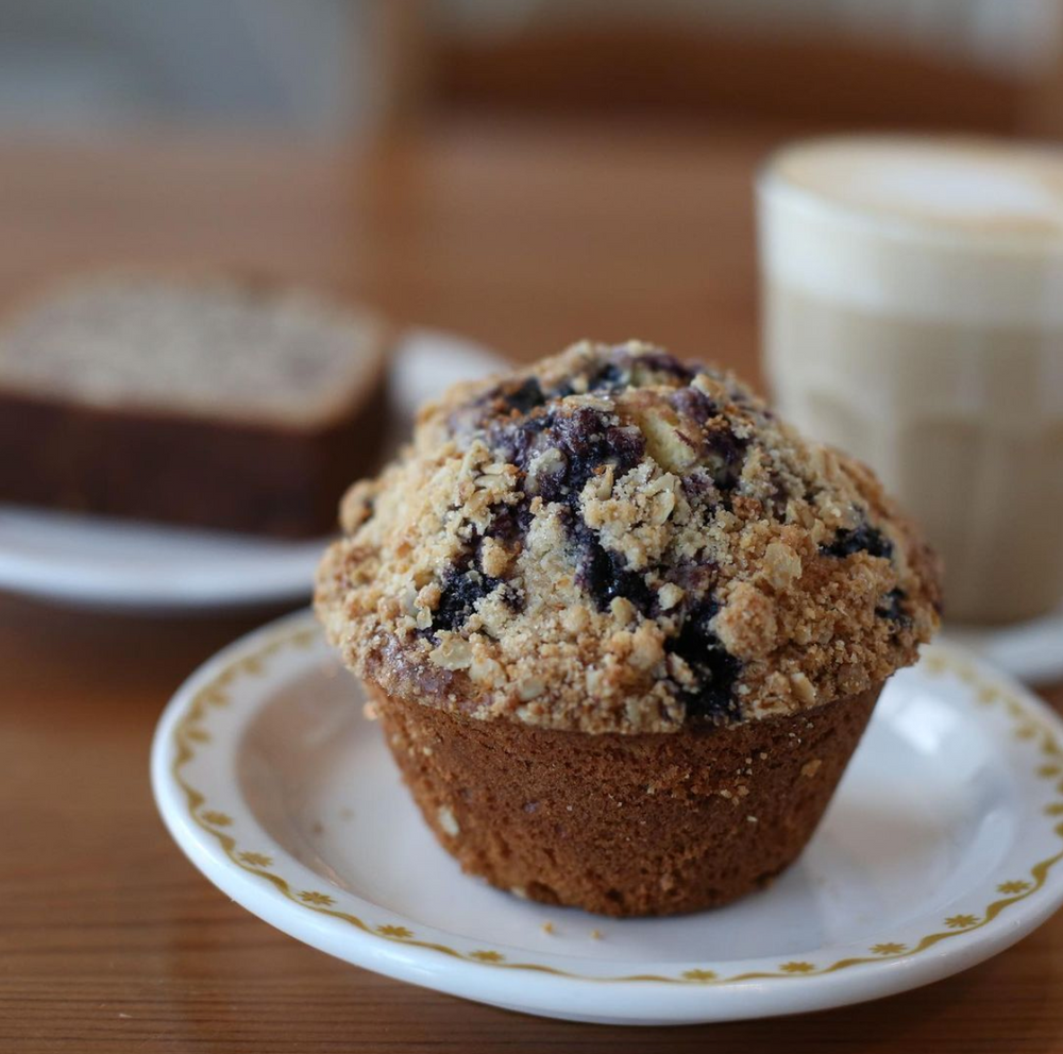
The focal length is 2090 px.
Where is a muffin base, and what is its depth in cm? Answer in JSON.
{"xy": [624, 800], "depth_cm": 29.5}
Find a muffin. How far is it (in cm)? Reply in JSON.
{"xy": [622, 627], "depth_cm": 28.2}
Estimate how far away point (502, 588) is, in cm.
28.7
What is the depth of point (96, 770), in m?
0.344
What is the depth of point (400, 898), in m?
0.309
